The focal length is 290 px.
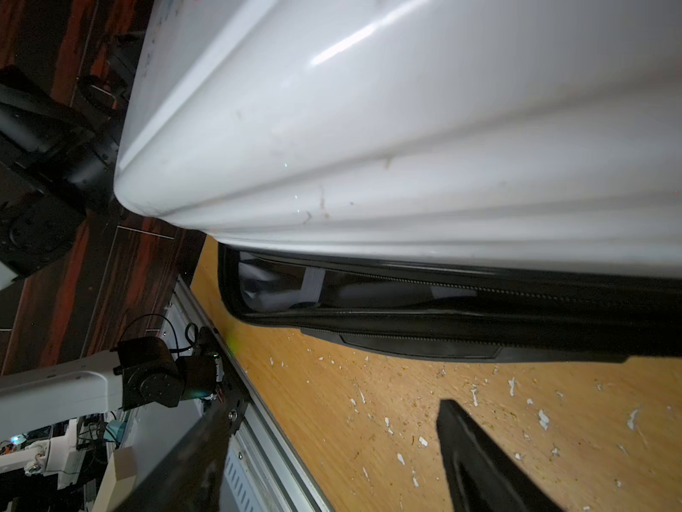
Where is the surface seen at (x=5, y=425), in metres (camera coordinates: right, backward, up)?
(-0.366, -0.288, -0.172)

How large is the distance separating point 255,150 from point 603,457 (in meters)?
0.26

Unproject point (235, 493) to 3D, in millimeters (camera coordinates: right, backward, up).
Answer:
(-154, -406, -320)

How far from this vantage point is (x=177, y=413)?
568 millimetres

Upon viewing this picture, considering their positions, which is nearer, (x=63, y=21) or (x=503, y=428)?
(x=503, y=428)

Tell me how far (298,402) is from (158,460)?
0.47 m

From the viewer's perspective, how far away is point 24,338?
54.6cm

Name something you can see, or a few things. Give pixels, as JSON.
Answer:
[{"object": "parted zipper track", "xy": [488, 289]}, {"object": "raised white shell", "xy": [399, 132]}]

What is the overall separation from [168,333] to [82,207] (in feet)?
1.60

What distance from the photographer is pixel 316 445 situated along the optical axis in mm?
335

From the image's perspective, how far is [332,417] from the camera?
0.33m

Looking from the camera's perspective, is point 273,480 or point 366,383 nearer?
point 366,383

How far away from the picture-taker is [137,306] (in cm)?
66.9

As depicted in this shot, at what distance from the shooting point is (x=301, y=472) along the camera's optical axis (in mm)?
341

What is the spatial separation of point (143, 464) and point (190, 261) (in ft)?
1.50

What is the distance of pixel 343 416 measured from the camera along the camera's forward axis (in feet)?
1.04

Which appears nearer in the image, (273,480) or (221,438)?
(221,438)

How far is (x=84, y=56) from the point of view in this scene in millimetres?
464
